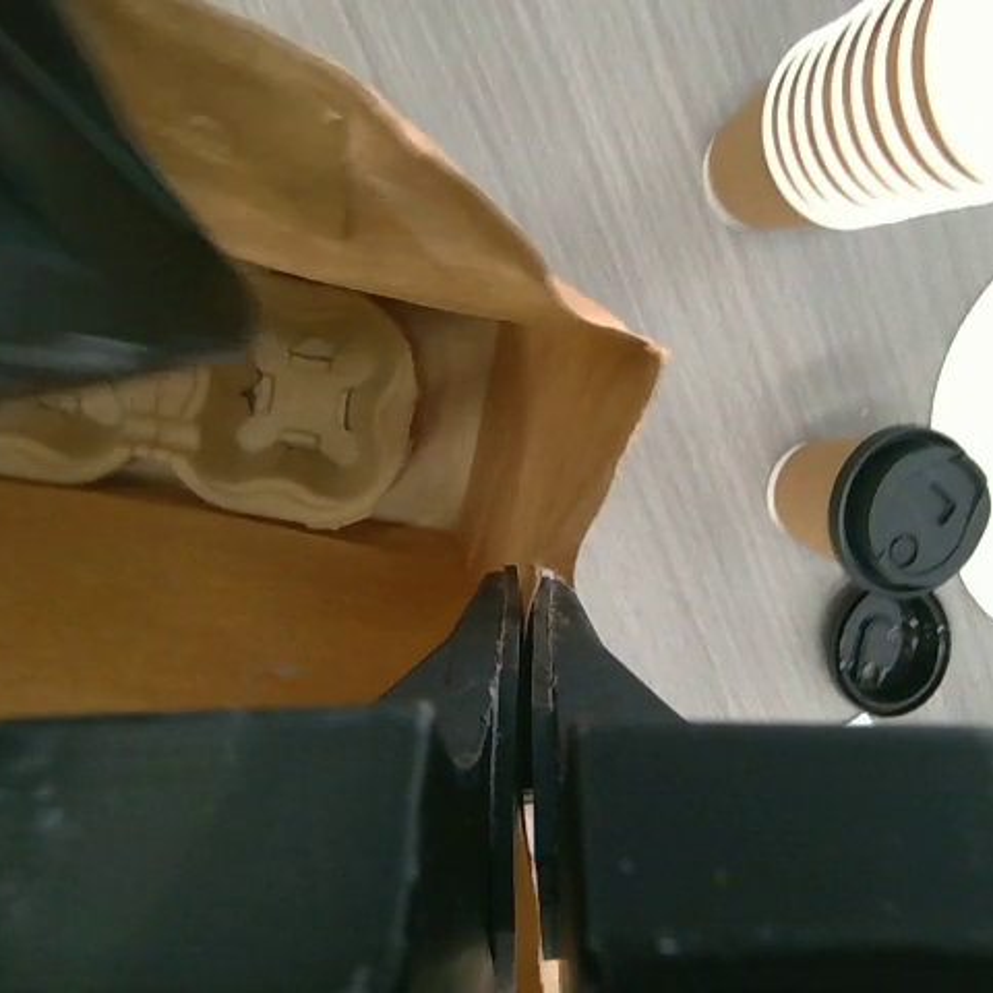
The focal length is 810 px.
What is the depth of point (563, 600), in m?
0.125
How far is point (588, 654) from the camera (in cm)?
10.1
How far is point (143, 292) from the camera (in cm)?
9.3
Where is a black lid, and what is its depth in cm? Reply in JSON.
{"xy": [909, 507], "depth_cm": 39.6}
